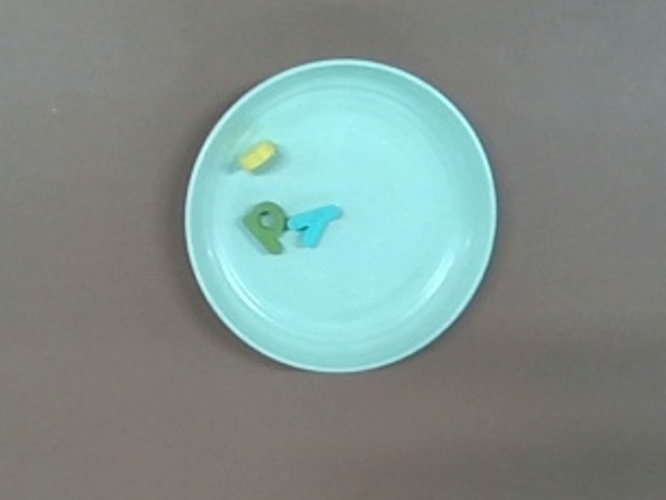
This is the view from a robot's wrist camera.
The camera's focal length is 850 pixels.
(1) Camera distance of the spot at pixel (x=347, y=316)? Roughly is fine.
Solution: 23 in.
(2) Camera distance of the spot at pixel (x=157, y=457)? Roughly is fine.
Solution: 23 in.
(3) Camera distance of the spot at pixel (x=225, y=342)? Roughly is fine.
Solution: 23 in.
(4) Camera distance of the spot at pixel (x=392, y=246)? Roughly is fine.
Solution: 23 in.
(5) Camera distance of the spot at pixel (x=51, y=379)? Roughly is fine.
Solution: 22 in.
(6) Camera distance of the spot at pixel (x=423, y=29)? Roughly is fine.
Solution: 22 in.
